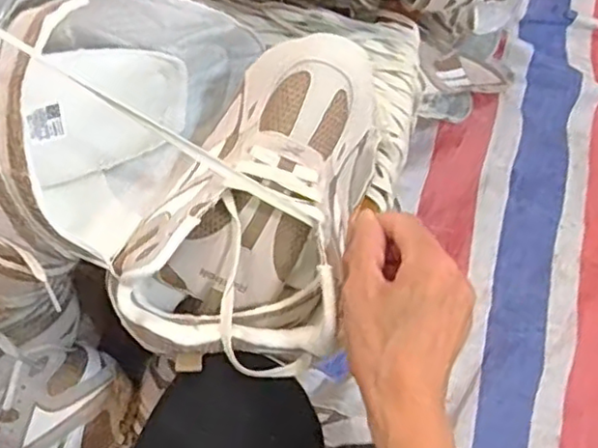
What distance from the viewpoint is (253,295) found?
43.7 cm

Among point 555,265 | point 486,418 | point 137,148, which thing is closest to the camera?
point 137,148

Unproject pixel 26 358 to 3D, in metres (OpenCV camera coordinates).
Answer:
(-0.197, 0.097, 0.459)

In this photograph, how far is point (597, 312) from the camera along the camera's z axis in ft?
2.875

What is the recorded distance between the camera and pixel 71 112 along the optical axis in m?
0.429

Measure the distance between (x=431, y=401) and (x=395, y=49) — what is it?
1.093 feet

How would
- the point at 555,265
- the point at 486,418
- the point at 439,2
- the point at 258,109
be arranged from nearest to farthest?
the point at 258,109
the point at 439,2
the point at 486,418
the point at 555,265

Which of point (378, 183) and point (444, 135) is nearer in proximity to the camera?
point (378, 183)

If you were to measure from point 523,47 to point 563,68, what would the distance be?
70 millimetres

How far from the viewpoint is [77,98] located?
16.86 inches

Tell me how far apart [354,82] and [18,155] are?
0.691ft

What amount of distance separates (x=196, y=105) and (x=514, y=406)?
563mm

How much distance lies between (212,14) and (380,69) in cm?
16.2

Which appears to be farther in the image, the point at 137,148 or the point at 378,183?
the point at 378,183

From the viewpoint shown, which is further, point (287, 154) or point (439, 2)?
point (439, 2)

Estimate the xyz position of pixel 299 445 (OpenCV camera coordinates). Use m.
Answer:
(0.000, 0.136, 0.400)

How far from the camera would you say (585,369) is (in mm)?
856

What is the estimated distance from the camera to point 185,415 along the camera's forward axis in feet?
1.254

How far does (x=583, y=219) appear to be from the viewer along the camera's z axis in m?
0.914

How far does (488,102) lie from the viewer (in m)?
0.930

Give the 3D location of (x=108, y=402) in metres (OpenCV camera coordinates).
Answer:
(-0.146, 0.137, 0.492)

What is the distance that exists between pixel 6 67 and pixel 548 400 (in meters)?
0.741

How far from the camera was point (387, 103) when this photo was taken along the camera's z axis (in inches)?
21.29
